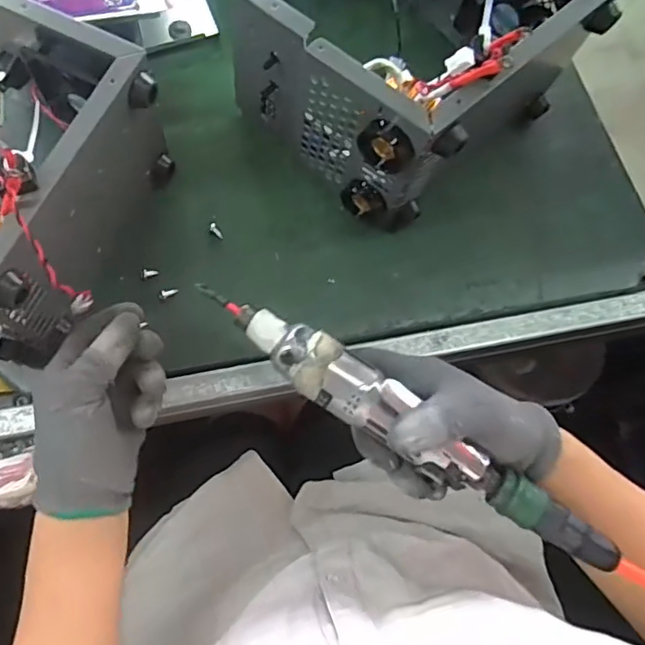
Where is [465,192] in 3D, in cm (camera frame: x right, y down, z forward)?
(12.4, -12.2, 53.0)

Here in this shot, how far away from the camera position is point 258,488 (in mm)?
555

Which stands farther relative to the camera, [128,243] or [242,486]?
[242,486]

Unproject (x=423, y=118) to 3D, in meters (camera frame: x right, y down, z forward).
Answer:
(0.063, -0.136, 0.371)

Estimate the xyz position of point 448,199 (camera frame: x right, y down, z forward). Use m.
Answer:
(0.107, -0.114, 0.520)

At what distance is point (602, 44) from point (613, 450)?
873 mm

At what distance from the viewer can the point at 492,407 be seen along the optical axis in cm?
37.6

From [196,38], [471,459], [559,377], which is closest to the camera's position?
[471,459]

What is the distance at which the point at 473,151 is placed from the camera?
529 mm

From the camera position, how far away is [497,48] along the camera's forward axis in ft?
1.210

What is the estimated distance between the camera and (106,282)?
0.463m

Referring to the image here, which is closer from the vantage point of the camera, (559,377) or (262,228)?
(262,228)

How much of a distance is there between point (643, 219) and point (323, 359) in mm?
351

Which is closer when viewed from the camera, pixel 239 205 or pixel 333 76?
pixel 333 76

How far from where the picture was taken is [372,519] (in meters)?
0.508

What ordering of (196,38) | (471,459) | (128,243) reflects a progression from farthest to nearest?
(196,38) > (128,243) > (471,459)

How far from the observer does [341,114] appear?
16.25 inches

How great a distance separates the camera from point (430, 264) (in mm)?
504

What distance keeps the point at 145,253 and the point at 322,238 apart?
0.156 meters

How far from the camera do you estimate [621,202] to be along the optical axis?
0.556 meters

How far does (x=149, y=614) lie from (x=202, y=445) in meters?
0.202

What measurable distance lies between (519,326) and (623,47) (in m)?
0.354

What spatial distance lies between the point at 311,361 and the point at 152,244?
0.641 ft
